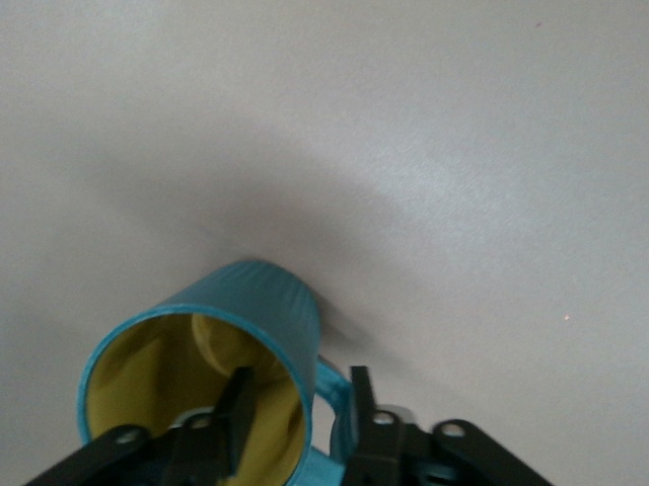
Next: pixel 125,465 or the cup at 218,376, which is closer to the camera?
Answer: pixel 125,465
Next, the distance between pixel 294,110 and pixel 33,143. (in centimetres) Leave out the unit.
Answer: 14.7
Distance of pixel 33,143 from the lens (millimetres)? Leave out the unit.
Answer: 216
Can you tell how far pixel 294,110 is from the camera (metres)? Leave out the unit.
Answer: 0.205
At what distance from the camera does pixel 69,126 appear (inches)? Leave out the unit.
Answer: 8.4
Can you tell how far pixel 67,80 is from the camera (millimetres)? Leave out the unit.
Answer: 210
